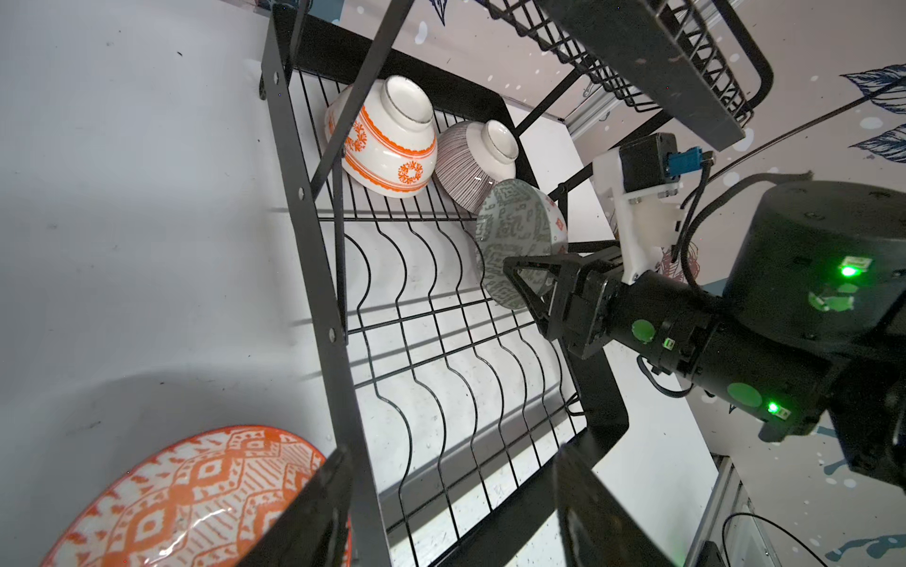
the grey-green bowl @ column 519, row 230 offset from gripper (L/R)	right by 0.07m
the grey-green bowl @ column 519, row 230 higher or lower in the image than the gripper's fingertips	higher
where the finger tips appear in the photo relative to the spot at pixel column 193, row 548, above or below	above
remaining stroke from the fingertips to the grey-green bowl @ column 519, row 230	0.24m
